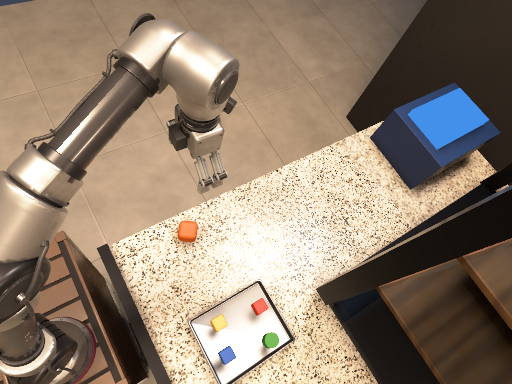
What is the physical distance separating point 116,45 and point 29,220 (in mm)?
2485

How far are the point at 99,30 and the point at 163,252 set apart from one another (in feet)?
7.20

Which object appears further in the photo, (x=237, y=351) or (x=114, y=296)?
(x=114, y=296)

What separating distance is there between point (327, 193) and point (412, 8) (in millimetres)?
3151

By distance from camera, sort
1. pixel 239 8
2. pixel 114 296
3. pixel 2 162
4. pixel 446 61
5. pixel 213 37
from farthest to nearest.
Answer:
pixel 239 8
pixel 213 37
pixel 2 162
pixel 446 61
pixel 114 296

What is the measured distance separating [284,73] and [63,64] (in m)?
1.57

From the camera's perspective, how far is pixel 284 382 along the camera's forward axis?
0.96 m

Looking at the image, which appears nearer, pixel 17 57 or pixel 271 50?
pixel 17 57

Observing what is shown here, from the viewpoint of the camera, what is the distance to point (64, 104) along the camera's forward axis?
7.302 feet

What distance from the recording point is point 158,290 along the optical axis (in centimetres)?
99.6

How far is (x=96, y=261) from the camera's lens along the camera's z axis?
186.4cm

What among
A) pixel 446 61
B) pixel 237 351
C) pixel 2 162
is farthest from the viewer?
pixel 2 162

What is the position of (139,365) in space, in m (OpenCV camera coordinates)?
(-0.479, 0.713, 1.436)

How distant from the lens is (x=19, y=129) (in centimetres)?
209.3

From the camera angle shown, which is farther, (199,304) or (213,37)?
(213,37)

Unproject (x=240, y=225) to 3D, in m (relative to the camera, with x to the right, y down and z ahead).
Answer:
(-0.050, 0.108, 1.131)

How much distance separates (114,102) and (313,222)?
863 millimetres

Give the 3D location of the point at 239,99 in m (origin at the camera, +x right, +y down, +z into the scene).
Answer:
(-0.120, -0.670, 2.532)

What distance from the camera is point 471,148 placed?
1240mm

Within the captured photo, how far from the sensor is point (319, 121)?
8.519 feet

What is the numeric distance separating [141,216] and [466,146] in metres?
1.64

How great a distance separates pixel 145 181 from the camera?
2114mm

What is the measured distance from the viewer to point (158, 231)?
42.06 inches
